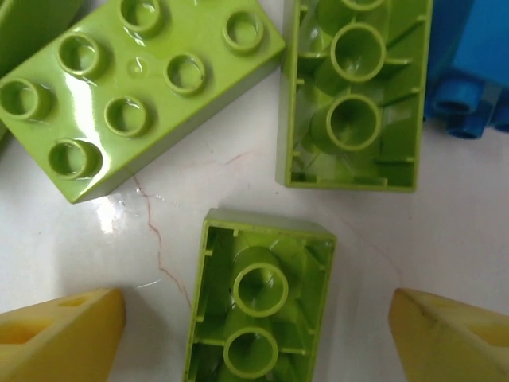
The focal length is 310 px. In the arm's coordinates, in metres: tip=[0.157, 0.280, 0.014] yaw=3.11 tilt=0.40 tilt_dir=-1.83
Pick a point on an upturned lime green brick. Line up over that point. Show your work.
Upturned lime green brick: at (258, 295)
Going straight down, the gripper lands at: (257, 302)
Error right in the picture ≈ 0.000 m
Error up in the picture ≈ 0.006 m
Picture right, in the arm's axes = (cos(yaw), sin(yaw)) = (cos(3.11), sin(3.11)) = (-1.000, 0.032)
Picture up, in the arm's axes = (-sin(yaw), cos(yaw)) = (-0.032, -1.000)
Move = error right × picture right + error up × picture up = 0.000 × (-1.000, 0.032) + 0.006 × (-0.032, -1.000) = (0.000, -0.006) m
Target = tip + move = (0.157, 0.280) + (0.000, -0.006) = (0.157, 0.274) m
Length of the move = √(0.000² + (-0.006)²) = 0.006 m
Lined up to begin with (within 0.02 m)? 0.006 < 0.02, so yes
